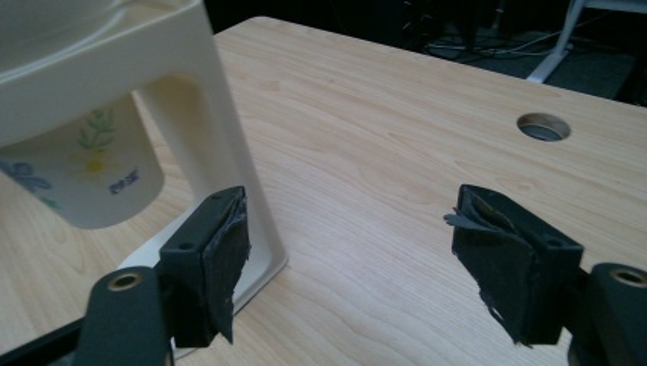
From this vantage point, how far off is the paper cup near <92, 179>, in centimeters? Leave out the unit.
14.5

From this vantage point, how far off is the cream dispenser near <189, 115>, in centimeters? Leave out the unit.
16.9

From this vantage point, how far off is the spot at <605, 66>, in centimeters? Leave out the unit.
159.0

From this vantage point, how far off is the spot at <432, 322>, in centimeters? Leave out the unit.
21.8

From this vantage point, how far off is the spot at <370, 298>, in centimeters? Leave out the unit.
23.4

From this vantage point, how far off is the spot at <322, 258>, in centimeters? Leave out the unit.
25.9

